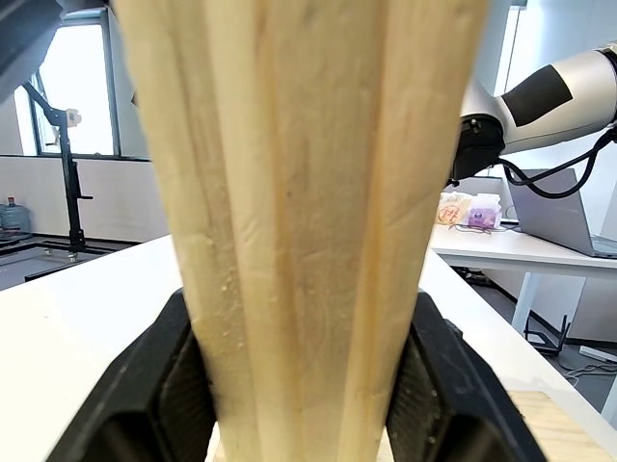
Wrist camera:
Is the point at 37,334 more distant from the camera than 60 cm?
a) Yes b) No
b
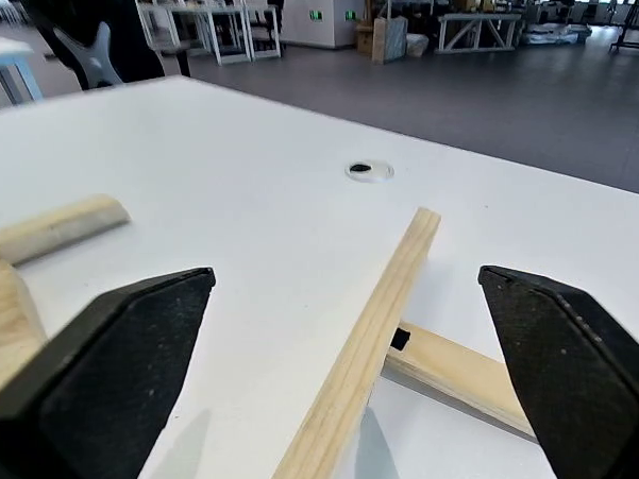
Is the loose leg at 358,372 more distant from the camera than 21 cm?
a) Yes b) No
b
